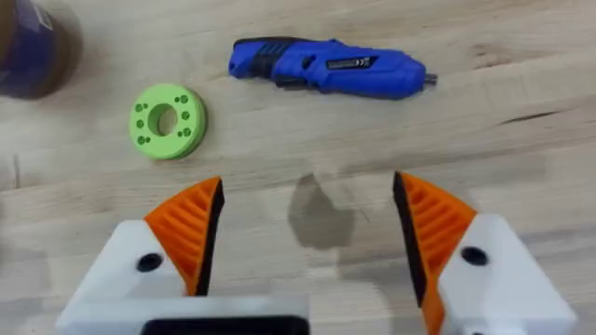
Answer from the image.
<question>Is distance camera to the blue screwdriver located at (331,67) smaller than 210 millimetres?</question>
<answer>No.</answer>
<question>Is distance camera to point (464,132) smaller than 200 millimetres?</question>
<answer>No.</answer>
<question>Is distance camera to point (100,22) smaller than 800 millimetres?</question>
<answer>Yes.</answer>
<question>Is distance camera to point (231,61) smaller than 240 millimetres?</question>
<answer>No.</answer>
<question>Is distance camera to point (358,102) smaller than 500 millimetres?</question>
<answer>Yes.</answer>
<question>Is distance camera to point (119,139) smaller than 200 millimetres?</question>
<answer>No.</answer>
